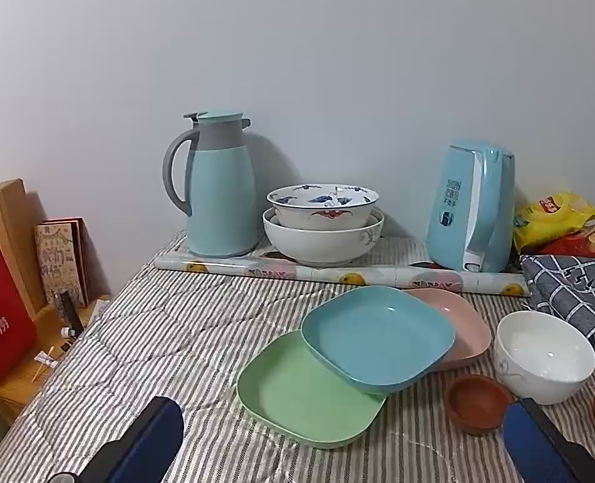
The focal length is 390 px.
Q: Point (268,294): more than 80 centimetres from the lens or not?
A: no
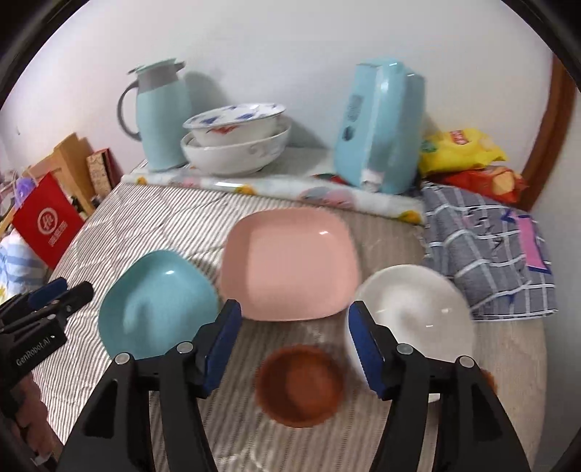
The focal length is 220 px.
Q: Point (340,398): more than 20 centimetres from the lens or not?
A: no
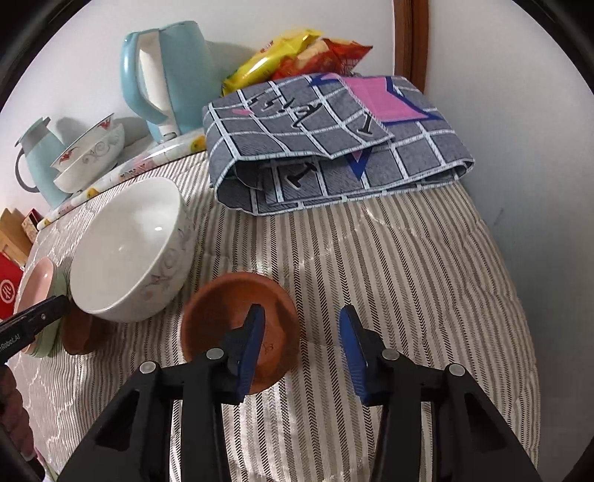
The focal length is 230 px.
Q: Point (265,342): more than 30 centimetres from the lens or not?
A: no
